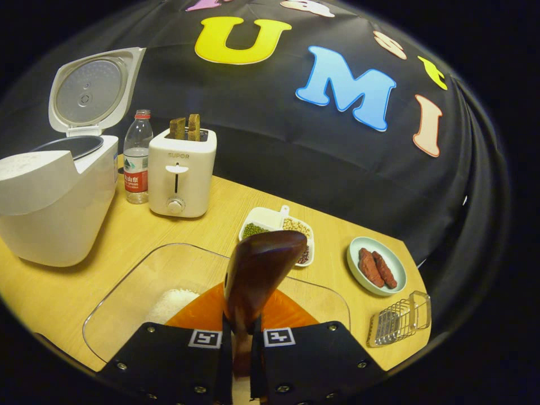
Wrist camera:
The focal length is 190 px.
Q1. Which is nearer in depth, the spot at pixel x=334, y=130 or the spot at pixel x=376, y=197?
Options: the spot at pixel x=376, y=197 | the spot at pixel x=334, y=130
A1. the spot at pixel x=334, y=130

Q2. Which is nearer in depth, the spot at pixel x=228, y=118 or the spot at pixel x=338, y=197?
Options: the spot at pixel x=228, y=118 | the spot at pixel x=338, y=197
A2. the spot at pixel x=228, y=118

Q3. Which is nearer in depth, the spot at pixel x=367, y=117 or the spot at pixel x=139, y=120?
Options: the spot at pixel x=367, y=117 | the spot at pixel x=139, y=120
A3. the spot at pixel x=139, y=120

Q4. Tell me how far into the scene the spot at pixel x=282, y=154 sits, measured from the camera.
Options: 100.7cm | 57.6cm | 32.9cm | 18.8cm
A4. 57.6cm

Q5. what is distance between the spot at pixel x=282, y=154 and the spot at pixel x=376, y=197
Options: 28.6cm | 40.5cm | 20.1cm
A5. 40.5cm

